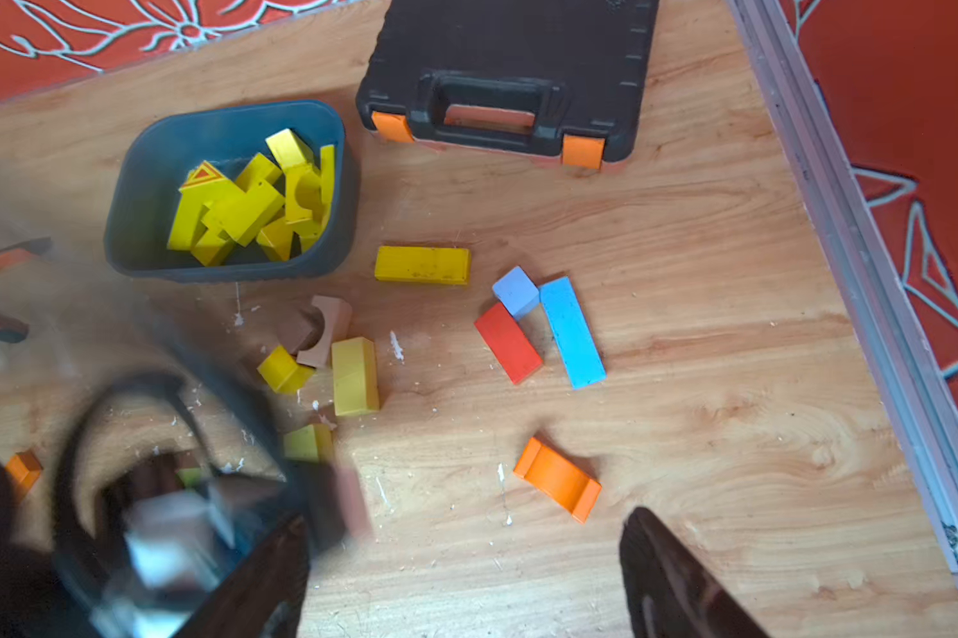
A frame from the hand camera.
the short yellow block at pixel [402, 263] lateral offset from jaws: left by 6.8 cm
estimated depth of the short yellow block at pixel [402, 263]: 41.4 cm
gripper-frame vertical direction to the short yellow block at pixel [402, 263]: down
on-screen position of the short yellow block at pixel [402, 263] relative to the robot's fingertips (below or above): above
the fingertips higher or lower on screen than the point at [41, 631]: higher
